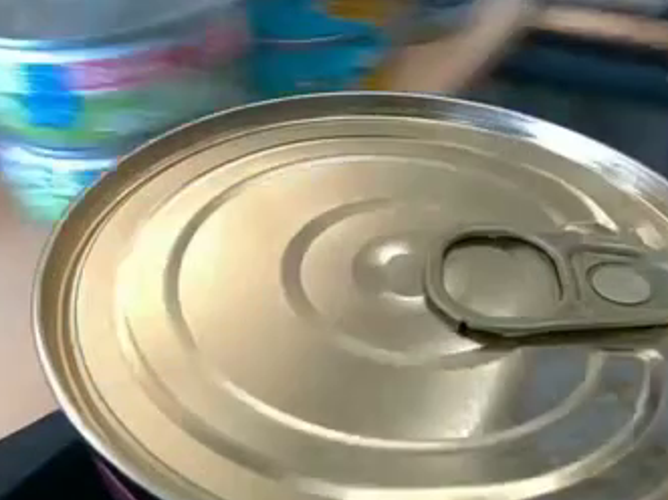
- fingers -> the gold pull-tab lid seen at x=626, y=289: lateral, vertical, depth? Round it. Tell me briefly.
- It's 3 centimetres to the right, 3 centimetres up and 2 centimetres back.
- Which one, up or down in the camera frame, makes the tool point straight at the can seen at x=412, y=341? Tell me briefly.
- Looks like up.
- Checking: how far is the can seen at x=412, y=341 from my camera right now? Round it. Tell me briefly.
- Around 8 centimetres.
